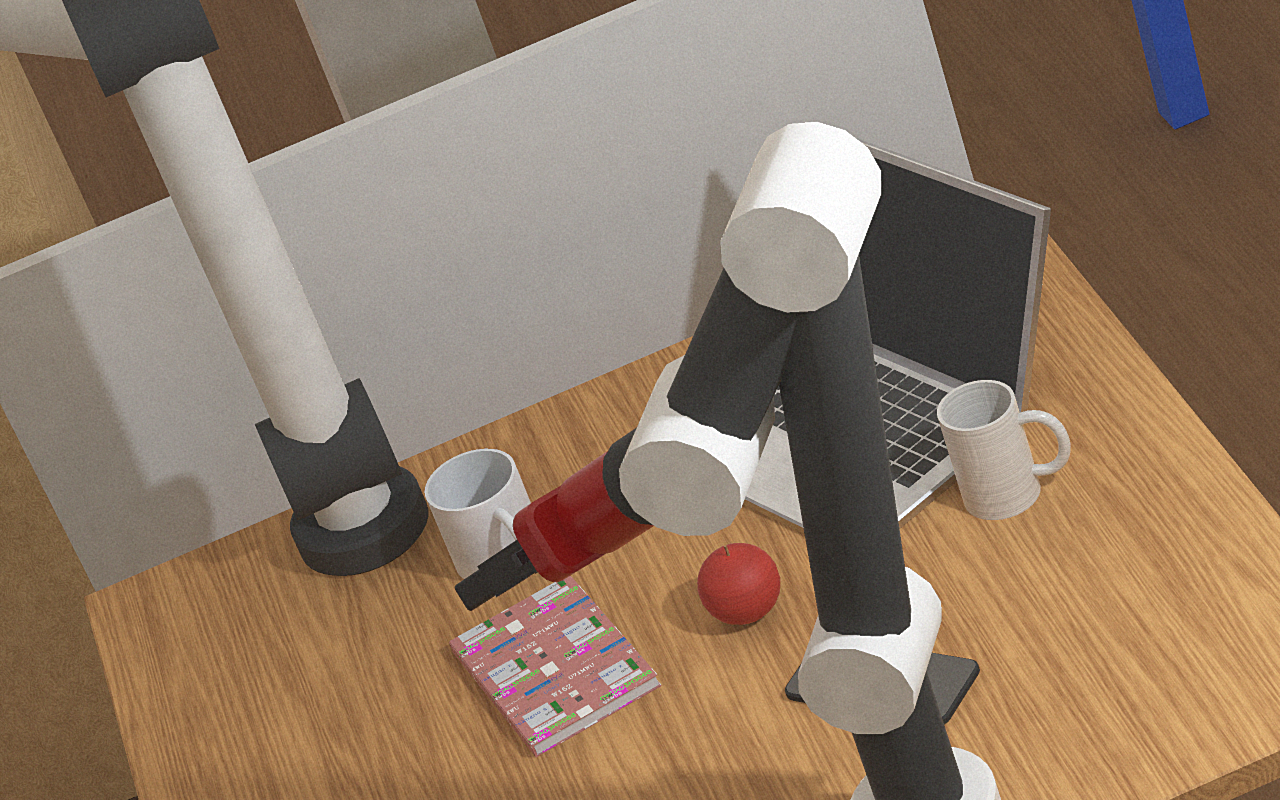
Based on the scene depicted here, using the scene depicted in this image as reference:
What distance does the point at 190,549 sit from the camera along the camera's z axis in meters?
3.426

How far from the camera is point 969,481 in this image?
286.2 cm

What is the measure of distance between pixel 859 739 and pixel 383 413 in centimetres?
99.9

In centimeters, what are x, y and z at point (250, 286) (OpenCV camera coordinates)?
(-33.3, -9.7, 293.1)

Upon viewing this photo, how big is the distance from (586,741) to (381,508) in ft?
1.240

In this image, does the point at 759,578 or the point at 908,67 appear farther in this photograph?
the point at 908,67

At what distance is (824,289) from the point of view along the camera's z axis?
2.236m

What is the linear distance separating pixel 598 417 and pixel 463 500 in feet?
0.586

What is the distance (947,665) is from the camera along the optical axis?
2741 mm

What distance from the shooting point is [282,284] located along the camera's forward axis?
9.667 feet

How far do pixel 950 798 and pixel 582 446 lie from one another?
684 millimetres

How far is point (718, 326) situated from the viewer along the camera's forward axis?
7.507ft

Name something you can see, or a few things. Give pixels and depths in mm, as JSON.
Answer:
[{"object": "mug", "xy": [476, 505], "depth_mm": 2960}]

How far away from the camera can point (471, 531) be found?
2.975 meters

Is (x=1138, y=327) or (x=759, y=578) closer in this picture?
(x=759, y=578)

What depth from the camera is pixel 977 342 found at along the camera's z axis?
2.985 m

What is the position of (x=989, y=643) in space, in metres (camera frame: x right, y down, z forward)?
(0.281, 0.196, 2.760)

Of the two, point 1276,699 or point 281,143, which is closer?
point 1276,699
